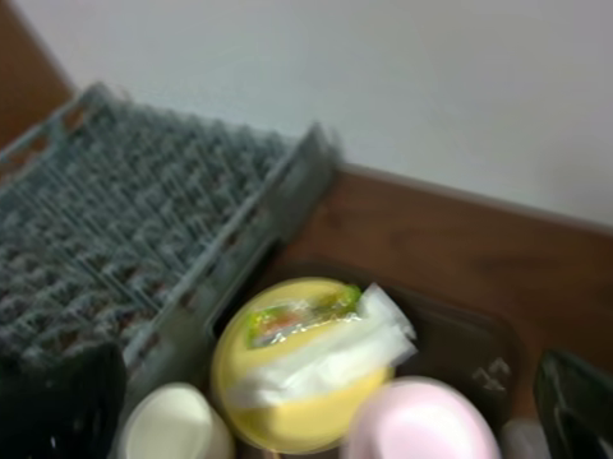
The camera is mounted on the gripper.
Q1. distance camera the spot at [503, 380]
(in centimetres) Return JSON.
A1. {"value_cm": 39.4}

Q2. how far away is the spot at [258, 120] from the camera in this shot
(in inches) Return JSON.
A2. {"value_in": 26.2}

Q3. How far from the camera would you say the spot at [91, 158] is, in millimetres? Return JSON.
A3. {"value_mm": 761}

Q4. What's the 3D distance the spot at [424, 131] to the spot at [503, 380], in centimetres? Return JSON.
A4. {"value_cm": 29.7}

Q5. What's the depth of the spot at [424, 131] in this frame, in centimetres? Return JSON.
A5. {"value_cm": 51.1}

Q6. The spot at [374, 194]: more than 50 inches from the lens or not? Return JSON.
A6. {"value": false}

